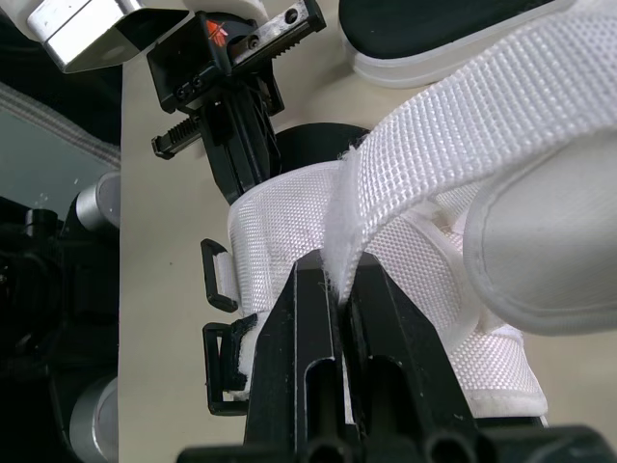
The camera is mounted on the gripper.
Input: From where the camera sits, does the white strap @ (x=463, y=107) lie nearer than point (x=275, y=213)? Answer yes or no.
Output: Yes
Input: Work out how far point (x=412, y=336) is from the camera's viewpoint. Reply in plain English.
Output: It's about 6.5 cm away.
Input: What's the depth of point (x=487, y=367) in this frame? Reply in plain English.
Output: Maybe 10.6 cm.
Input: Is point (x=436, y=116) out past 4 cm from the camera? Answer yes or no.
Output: Yes
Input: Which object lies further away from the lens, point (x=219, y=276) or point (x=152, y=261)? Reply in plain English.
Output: Farther: point (x=152, y=261)
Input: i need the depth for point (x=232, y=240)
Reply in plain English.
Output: That's 15.3 cm.
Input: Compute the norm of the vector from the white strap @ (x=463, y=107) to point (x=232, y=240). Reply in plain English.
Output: Best guess: 10.6 cm.
